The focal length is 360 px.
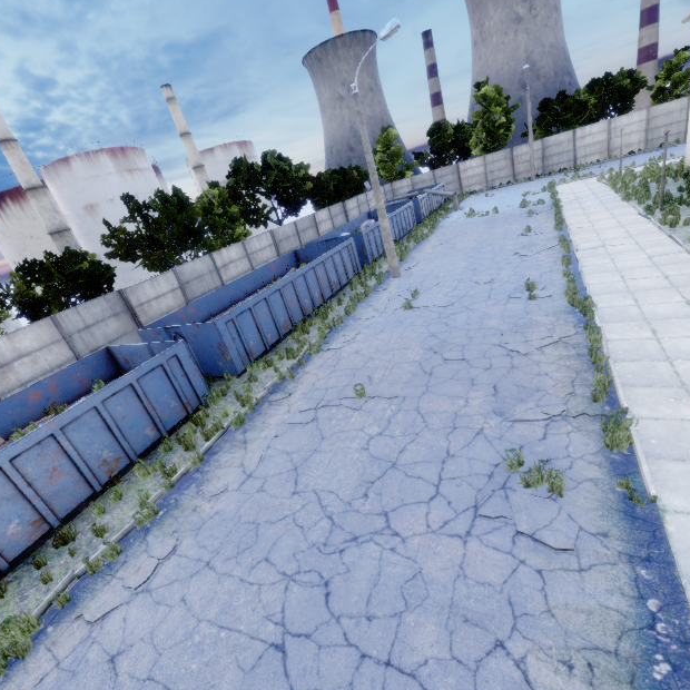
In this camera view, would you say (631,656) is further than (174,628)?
No

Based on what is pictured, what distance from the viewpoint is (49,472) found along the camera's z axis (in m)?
7.82

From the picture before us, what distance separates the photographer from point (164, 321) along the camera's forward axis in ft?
48.9

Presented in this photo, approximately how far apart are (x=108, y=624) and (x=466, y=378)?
8407mm

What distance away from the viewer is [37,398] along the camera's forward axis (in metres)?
11.1

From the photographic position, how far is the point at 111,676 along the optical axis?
4.97 metres

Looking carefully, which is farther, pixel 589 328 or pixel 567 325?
pixel 567 325

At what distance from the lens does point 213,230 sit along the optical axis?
23.9 meters

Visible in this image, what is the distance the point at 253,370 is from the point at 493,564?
10162mm

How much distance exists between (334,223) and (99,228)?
111ft

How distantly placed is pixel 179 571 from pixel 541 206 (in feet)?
94.7

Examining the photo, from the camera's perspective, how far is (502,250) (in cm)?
1812

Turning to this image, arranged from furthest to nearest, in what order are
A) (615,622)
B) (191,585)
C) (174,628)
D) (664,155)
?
(664,155) > (191,585) > (174,628) > (615,622)

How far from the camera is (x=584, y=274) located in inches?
502

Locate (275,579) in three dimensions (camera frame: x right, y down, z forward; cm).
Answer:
(-109, 367, 559)

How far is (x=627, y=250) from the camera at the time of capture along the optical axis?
44.6ft

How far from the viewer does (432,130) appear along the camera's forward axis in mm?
45462

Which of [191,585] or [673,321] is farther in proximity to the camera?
[673,321]

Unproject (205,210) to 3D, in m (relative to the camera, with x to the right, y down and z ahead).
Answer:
(-8.99, -8.63, 22.77)

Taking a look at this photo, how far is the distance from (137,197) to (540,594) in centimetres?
5692

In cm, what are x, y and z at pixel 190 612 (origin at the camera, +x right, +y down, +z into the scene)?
(-237, 411, 548)

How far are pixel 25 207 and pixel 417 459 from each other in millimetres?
100793

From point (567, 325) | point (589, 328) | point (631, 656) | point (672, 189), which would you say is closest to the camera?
point (631, 656)
